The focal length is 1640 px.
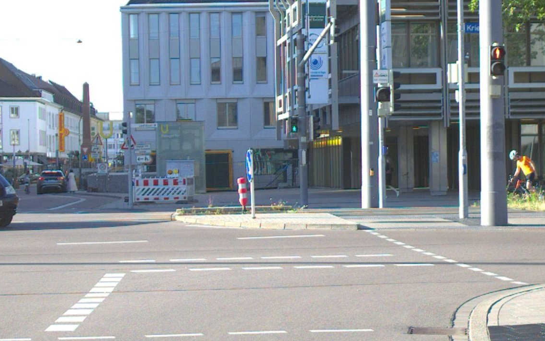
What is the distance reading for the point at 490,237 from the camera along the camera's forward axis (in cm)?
2691

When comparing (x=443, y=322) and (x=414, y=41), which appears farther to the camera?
(x=414, y=41)

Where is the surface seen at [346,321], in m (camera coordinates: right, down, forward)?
(0.66, 1.35, 14.77)

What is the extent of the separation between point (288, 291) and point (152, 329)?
400 centimetres

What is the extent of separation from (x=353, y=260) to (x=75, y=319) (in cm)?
841

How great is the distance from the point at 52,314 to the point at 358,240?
11.7 m

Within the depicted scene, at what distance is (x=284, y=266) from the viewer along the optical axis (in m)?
21.6

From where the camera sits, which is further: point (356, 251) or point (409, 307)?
point (356, 251)

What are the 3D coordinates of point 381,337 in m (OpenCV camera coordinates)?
(0.90, 1.37, 13.53)

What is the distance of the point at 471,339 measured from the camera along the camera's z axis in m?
13.6

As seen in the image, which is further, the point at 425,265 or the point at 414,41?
the point at 414,41

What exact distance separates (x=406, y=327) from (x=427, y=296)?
3.01 meters

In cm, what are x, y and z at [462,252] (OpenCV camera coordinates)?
(279, 119, 2407)

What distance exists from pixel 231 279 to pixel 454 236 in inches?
321

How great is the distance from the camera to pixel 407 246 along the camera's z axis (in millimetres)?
25323

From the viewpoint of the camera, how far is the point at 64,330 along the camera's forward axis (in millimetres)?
14083

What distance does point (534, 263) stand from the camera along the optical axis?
72.9 feet

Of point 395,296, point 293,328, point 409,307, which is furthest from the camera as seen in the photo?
point 395,296

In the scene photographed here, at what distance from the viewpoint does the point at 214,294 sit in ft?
58.6

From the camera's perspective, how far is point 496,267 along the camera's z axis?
2149cm

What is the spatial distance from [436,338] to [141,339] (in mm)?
2408

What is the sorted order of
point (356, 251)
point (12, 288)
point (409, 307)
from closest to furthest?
point (409, 307)
point (12, 288)
point (356, 251)

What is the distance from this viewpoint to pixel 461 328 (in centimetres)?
1423
